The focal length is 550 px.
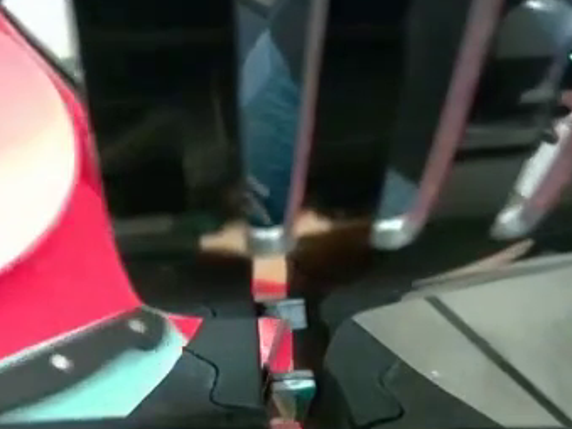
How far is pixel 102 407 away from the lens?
8.98 inches

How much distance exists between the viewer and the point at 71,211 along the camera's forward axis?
296 millimetres

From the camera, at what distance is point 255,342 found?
0.08 m

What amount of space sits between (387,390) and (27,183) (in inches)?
9.93

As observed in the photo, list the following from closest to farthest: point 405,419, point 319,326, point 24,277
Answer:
point 405,419
point 319,326
point 24,277

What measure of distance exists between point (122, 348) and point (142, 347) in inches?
0.41

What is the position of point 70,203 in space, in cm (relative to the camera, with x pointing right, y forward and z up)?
(-12.2, 29.9, 0.6)

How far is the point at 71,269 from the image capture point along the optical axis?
27.1cm

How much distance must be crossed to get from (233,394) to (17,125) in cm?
27.7

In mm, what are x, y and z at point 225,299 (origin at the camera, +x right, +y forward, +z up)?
(-9, 79, -12)

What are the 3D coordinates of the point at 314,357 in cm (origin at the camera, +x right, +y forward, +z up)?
(0.4, 8.6, -2.2)

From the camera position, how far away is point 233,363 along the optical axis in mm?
72

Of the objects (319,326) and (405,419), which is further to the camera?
(319,326)

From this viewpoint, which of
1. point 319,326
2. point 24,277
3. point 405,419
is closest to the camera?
point 405,419

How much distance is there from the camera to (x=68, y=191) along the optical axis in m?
0.28

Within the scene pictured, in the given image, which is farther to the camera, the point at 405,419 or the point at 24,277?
the point at 24,277

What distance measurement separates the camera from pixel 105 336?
25.0cm

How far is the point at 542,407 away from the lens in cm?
172.3

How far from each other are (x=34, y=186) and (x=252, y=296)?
0.23 metres

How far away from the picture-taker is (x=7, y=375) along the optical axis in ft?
0.70

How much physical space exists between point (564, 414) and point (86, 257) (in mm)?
1820
